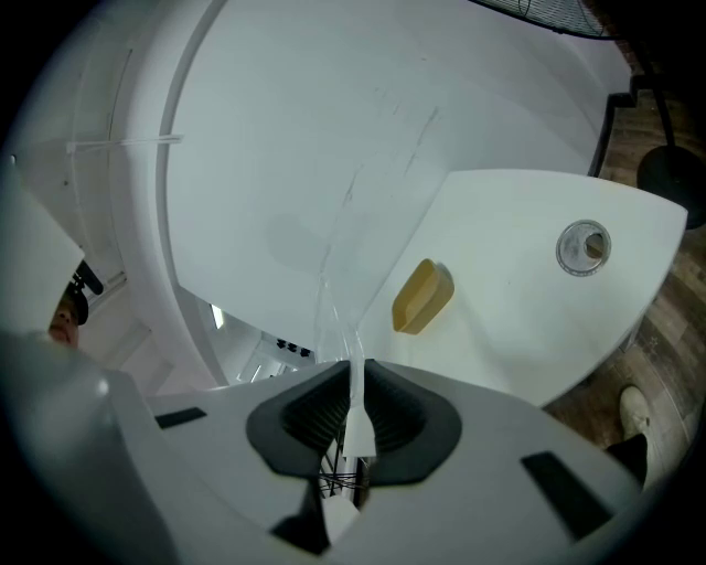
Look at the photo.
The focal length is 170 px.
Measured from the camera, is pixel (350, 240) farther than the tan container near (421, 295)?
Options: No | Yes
Yes
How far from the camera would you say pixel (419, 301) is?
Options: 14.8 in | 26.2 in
14.8 in
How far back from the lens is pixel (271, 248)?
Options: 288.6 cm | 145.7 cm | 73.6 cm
73.6 cm
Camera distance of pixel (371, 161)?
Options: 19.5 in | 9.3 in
19.5 in
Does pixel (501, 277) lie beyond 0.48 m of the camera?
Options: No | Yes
No
